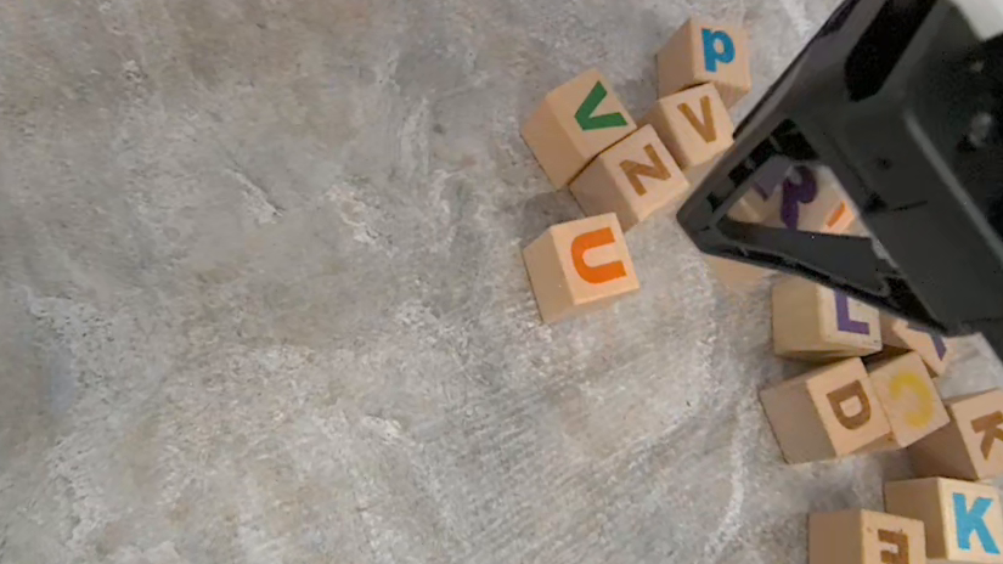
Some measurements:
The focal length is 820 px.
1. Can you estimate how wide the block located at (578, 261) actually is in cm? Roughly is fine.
4cm
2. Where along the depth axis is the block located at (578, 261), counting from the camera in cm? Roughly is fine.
30cm
